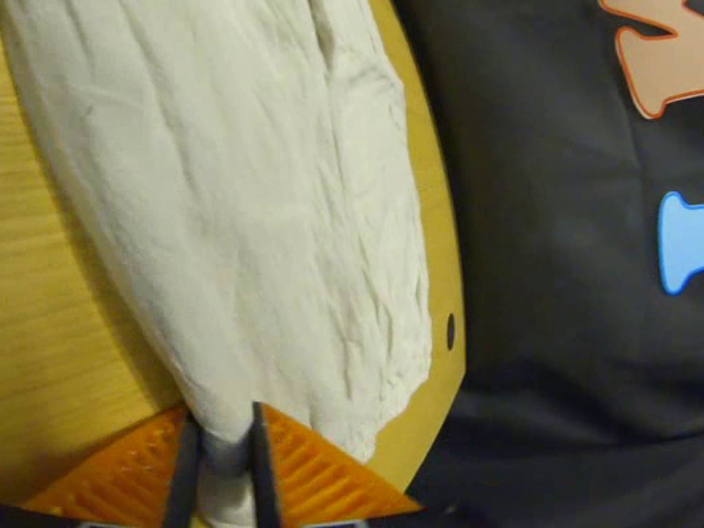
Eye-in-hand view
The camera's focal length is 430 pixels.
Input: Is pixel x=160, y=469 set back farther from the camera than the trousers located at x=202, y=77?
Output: no
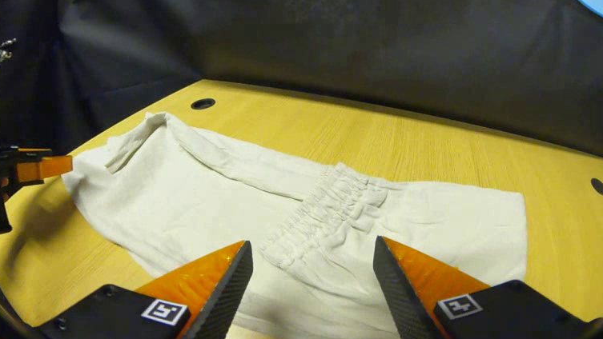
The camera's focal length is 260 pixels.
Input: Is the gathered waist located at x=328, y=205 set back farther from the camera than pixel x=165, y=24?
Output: no
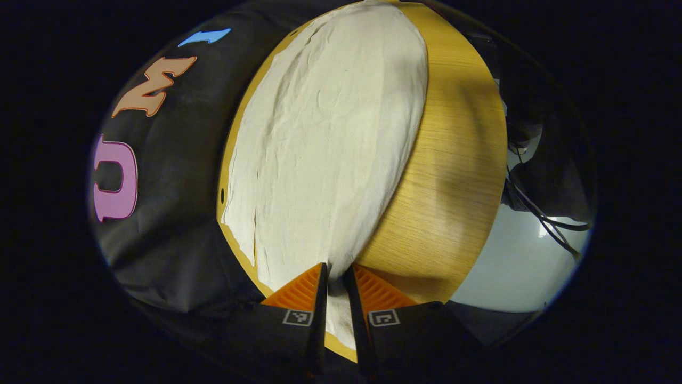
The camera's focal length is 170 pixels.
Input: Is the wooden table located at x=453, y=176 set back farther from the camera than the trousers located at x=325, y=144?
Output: no
